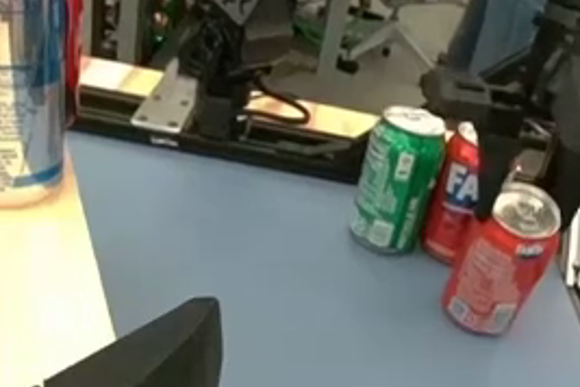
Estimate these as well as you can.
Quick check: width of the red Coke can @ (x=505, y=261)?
Around 6.3 centimeters, I'd say.
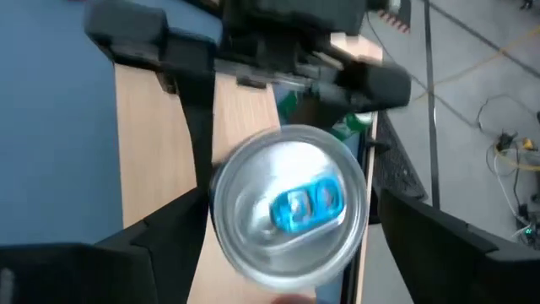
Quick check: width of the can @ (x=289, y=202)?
Around 5.8 centimeters, I'd say.
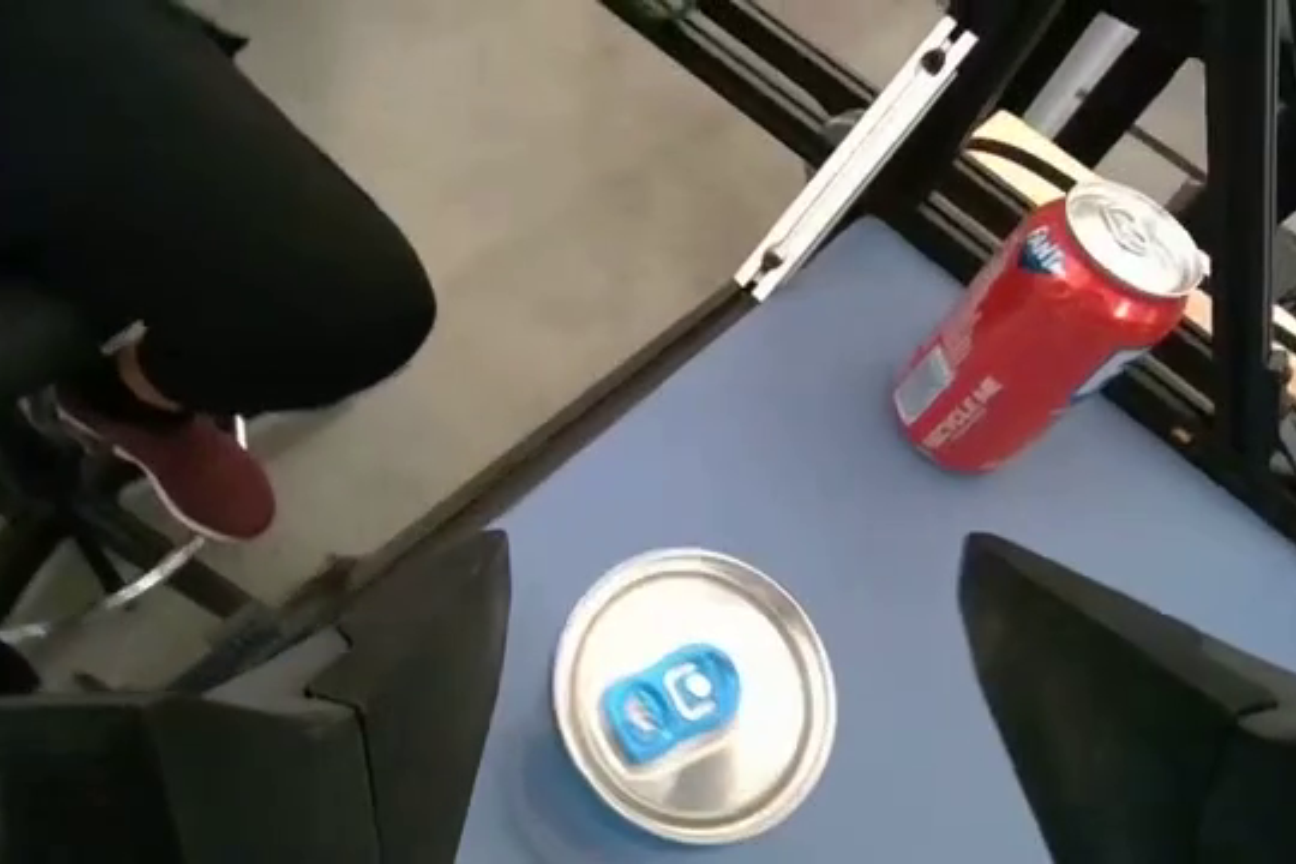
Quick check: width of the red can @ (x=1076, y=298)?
Around 6.2 centimeters, I'd say.
